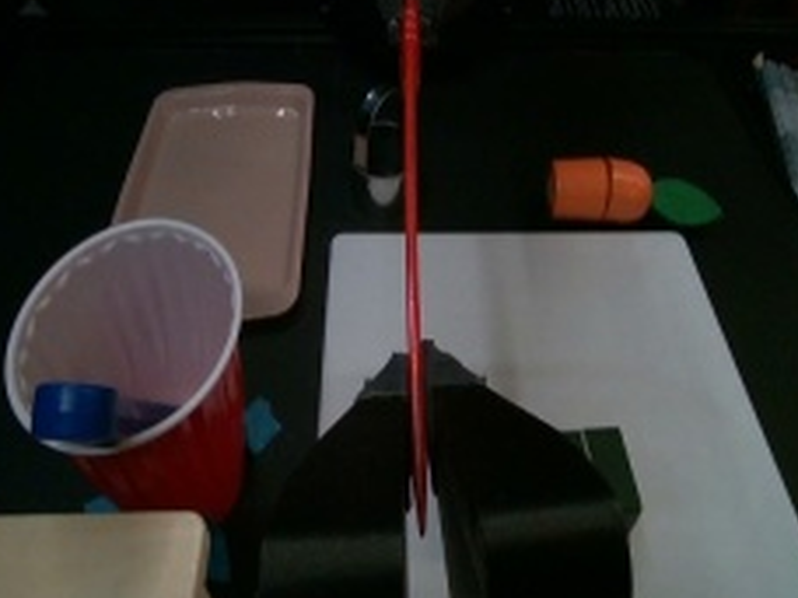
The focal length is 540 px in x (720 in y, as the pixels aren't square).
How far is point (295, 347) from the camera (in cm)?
38.4
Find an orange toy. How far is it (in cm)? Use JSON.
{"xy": [593, 187], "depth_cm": 43.2}
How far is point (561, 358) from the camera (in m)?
0.371
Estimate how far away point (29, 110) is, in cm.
56.0
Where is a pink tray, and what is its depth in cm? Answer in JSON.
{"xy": [232, 166], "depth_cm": 49.8}
